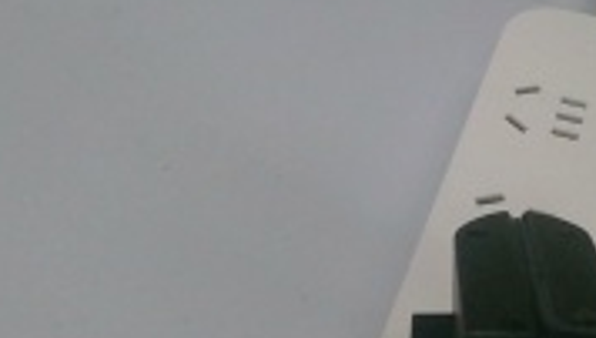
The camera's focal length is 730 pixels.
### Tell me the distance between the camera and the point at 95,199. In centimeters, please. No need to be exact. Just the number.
24

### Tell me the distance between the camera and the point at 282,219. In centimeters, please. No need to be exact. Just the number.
23

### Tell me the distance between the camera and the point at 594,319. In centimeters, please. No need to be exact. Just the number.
7

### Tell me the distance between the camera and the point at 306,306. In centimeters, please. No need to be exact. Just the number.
21

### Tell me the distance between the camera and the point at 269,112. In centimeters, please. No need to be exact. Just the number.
26

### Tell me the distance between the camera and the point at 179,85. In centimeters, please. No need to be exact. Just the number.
27

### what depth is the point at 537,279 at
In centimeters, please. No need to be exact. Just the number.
8

